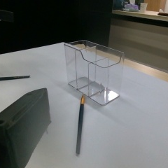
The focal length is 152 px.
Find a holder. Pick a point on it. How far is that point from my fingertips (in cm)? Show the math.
Where the fingertips would meet: at (118, 95), depth ≈ 11.2 cm
Holder: at (94, 71), depth ≈ 28.6 cm
Forward = object depth - fingertip depth = 28.6 - 11.2 = 17.4 cm
Right of the fingertips ≈ -3.2 cm
Down from the fingertips ≈ -3.1 cm
Distance = √(forward² + right² + down²) = √(17.4² + (-3.2)² + (-3.1)²) = 18.0 cm
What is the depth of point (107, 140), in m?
0.235
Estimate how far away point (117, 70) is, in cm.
29.2
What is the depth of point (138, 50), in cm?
164.6
